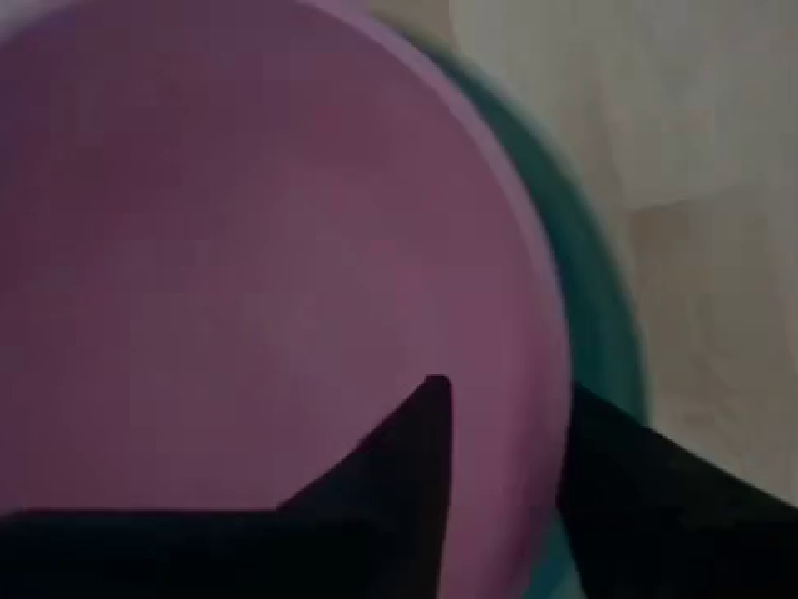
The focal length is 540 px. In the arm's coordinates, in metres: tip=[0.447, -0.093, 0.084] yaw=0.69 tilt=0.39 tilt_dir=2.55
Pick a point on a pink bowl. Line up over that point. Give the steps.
Pink bowl: pixel (216, 285)
Going straight down, the gripper lands at: (509, 367)
Offset right in the image: about -0.078 m
Offset up in the image: about 0.025 m
Image right, in the arm's axes = (cos(yaw), sin(yaw)) = (cos(0.69), sin(0.69)) = (0.771, 0.637)
Image up, in the arm's axes = (-sin(yaw), cos(yaw)) = (-0.637, 0.771)
Move = offset right * image right + offset up * image up = -0.078 * (0.771, 0.637) + 0.025 * (-0.637, 0.771) = (-0.076, -0.030) m
New position = tip + move = (0.447, -0.093) + (-0.076, -0.030) = (0.371, -0.123) m
Distance to move = sqrt((-0.076)^2 + (-0.030)^2) = 0.082 m
Already lined up (within 0.02 m)? 0.082 >= 0.02, so no
